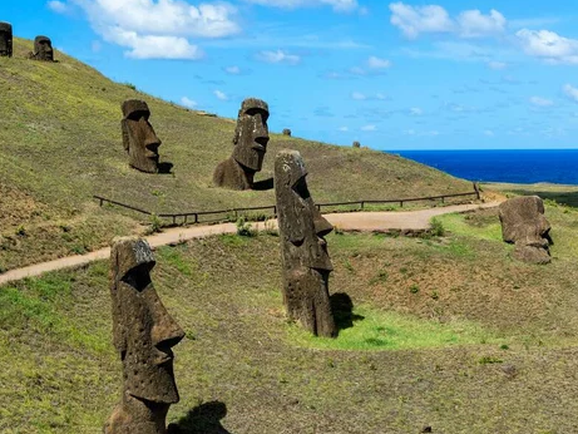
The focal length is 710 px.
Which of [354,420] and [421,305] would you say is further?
[421,305]

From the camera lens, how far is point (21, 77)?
212ft

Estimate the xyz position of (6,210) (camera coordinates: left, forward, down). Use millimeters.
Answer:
(12852, 32430, -314)

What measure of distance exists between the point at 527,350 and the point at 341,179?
31.0 metres

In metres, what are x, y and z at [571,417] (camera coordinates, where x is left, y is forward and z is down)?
(-7.56, 19.19, 5.36)

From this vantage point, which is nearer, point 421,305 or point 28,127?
point 421,305

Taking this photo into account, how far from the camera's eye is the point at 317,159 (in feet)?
196

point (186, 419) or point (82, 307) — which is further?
point (82, 307)

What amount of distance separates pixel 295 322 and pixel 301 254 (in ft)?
8.95

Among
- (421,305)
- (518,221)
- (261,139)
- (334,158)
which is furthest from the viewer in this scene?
(334,158)

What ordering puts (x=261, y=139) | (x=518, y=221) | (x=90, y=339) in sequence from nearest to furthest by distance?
(x=90, y=339) → (x=518, y=221) → (x=261, y=139)

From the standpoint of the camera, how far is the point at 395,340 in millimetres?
27182

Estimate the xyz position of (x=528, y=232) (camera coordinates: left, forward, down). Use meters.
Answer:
(-11.82, 35.35, 0.77)

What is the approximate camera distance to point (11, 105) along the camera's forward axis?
5644 centimetres

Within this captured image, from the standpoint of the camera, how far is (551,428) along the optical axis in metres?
18.5

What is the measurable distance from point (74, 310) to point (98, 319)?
2.92ft

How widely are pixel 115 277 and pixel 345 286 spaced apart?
1797cm

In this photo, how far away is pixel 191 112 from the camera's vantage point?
7478 cm

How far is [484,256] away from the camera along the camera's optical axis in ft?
112

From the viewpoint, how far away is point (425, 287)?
31.7m

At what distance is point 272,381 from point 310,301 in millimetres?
5644

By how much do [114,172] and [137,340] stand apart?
32.8 metres

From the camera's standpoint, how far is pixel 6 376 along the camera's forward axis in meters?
19.1
